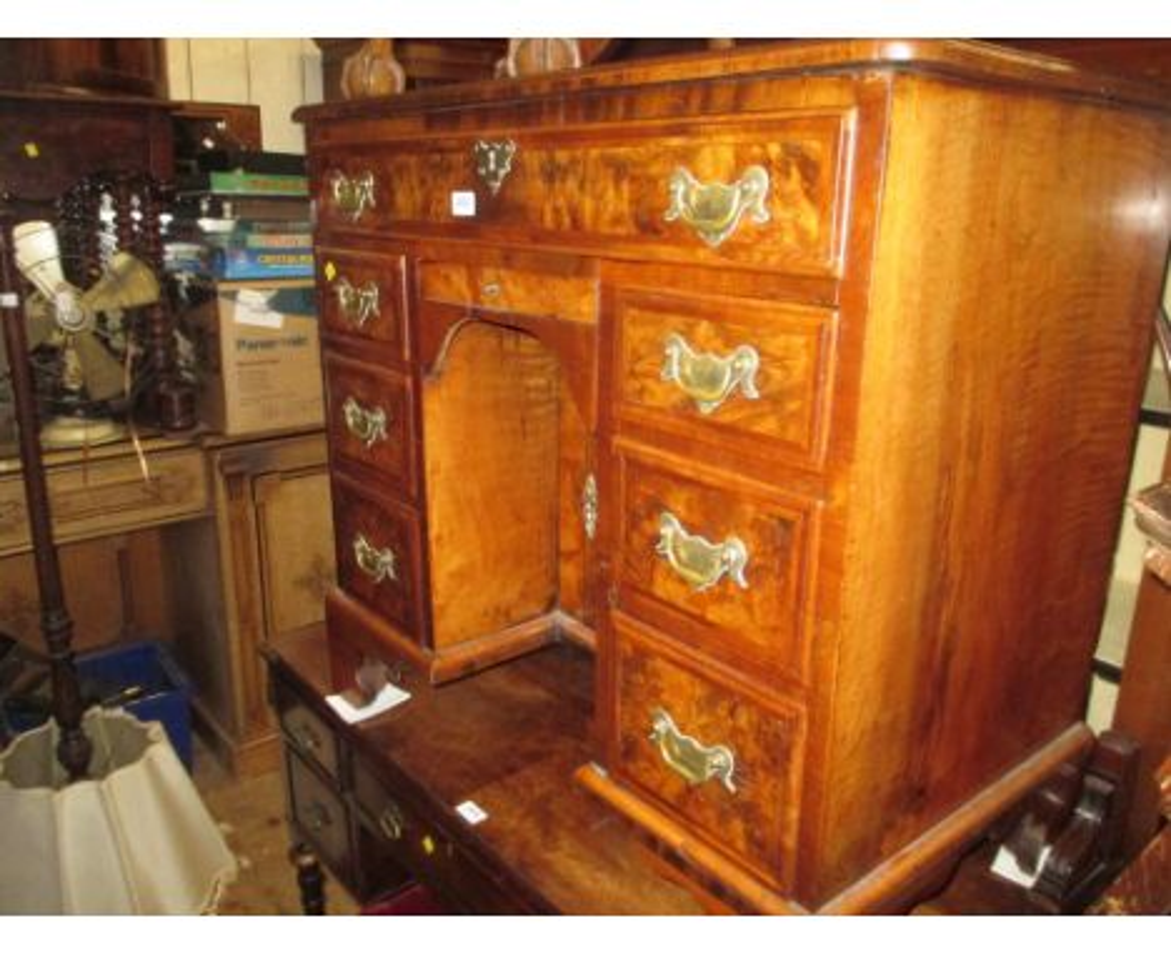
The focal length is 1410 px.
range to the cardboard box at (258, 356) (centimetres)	268.7
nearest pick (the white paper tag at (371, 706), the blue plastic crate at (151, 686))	white paper tag
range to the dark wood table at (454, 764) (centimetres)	183.3
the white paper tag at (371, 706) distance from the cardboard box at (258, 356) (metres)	0.954
